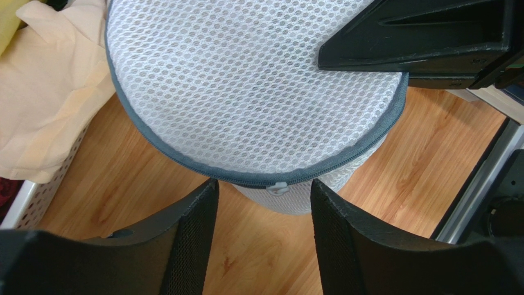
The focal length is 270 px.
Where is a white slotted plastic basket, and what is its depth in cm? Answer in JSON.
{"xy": [17, 220], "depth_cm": 22.3}
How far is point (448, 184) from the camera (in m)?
0.36
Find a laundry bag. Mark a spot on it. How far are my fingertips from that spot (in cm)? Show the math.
Where the fingertips would meet: pixel (264, 184), depth: about 14.9 cm
Laundry bag: pixel (270, 123), depth: about 14.9 cm
Ahead = object depth - fingertip depth = 14.9 - 14.9 = 0.0 cm
Right of the fingertips: about 0.3 cm
Down from the fingertips: about -3.4 cm
Distance = sqrt(ahead^2 + right^2 + down^2) = sqrt(0.0^2 + 0.3^2 + (-3.4)^2) = 3.4 cm
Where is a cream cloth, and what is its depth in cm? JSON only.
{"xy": [57, 88], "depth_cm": 19.6}
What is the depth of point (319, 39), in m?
0.15
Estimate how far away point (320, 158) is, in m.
0.14
